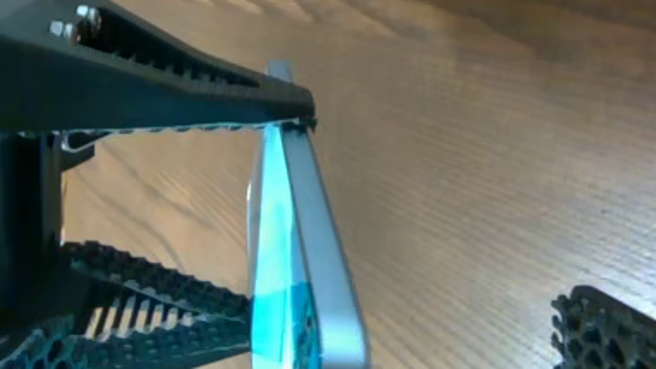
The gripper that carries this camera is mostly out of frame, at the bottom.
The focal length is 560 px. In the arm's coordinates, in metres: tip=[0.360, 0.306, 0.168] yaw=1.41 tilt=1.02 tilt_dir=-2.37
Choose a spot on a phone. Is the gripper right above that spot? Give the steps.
Phone: at (309, 349)
Going straight down, the gripper lands at: (296, 350)
Error right in the image ≈ 0.011 m
Error up in the image ≈ 0.003 m
Image right, in the arm's axes = (cos(yaw), sin(yaw)) = (cos(1.41), sin(1.41)) = (0.160, 0.987)
Image up, in the arm's axes = (-sin(yaw), cos(yaw)) = (-0.987, 0.160)
Move = error right × image right + error up × image up = 0.011 × (0.160, 0.987) + 0.003 × (-0.987, 0.160) = (-0.001, 0.011) m
Target = tip + move = (0.360, 0.306) + (-0.001, 0.011) = (0.359, 0.317) m
Distance to move = √((-0.001)² + 0.011²) = 0.011 m
Lined up (within 0.02 m)? 0.011 < 0.02, so yes
